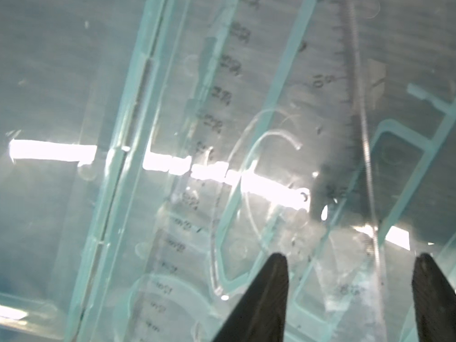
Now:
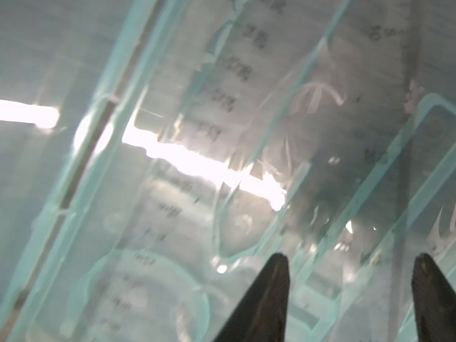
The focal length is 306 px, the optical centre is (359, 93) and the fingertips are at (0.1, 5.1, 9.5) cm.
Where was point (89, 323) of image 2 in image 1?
[132, 340]
